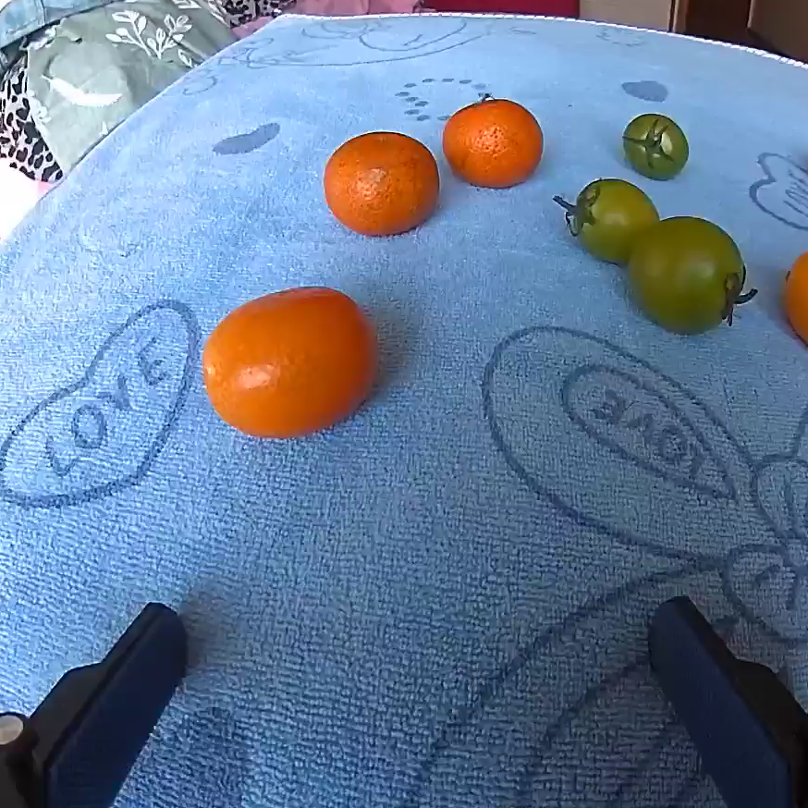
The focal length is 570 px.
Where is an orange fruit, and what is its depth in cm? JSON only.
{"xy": [291, 362], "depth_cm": 11.9}
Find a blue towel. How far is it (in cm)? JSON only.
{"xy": [420, 750], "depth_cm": 9.4}
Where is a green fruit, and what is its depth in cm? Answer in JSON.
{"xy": [615, 212], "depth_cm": 15.8}
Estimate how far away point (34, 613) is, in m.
0.110
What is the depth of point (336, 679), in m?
0.103
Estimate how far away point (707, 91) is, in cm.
28.6
